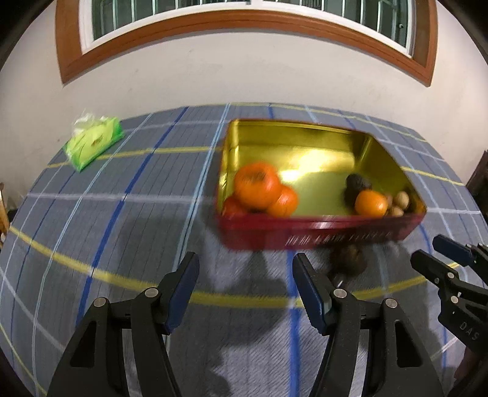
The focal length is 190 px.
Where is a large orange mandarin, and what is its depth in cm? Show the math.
Pixel: (256, 182)
Endpoints: (249, 164), (264, 209)
Apparent span = √((264 − 249)² + (209 − 164)²) = 47 px
Real span ≈ 3.9 cm
Depth = focal length × real span / apparent span = 190 × 3.9 / 47 = 15.8 cm
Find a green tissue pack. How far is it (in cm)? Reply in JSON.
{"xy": [94, 135], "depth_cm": 26.7}
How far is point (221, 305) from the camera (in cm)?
13.8
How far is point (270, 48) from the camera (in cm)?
41.1
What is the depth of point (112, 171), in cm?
25.8
